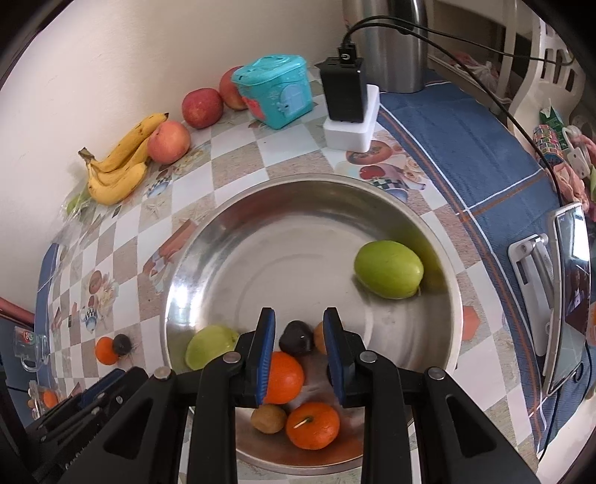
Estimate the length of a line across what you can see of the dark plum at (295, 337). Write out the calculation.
True size ≈ 2.4 cm
Opposite edges: (283, 331), (314, 347)
Size in pixels = √((314 − 283)² + (347 − 331)²) = 35 px
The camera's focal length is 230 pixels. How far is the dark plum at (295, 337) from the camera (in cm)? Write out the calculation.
Depth = focal length × true size / size in pixels = 230 × 2.4 / 35 = 15.8 cm
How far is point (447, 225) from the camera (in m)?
0.169
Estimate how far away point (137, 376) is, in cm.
11.9
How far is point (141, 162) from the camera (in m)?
0.293
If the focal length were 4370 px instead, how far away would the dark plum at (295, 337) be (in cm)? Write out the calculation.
Depth = focal length × true size / size in pixels = 4370 × 2.4 / 35 = 299.7 cm
